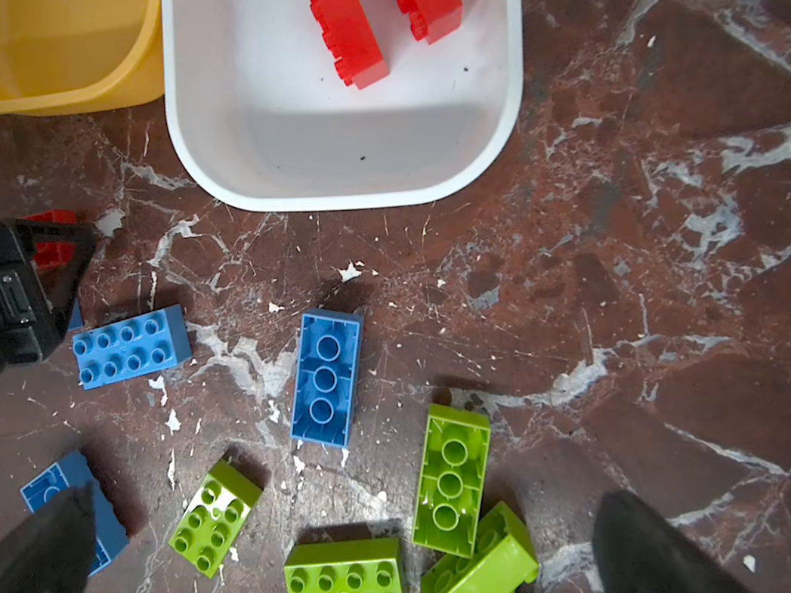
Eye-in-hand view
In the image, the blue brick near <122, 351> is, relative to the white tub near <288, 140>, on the left.
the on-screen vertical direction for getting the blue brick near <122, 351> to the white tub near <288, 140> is up
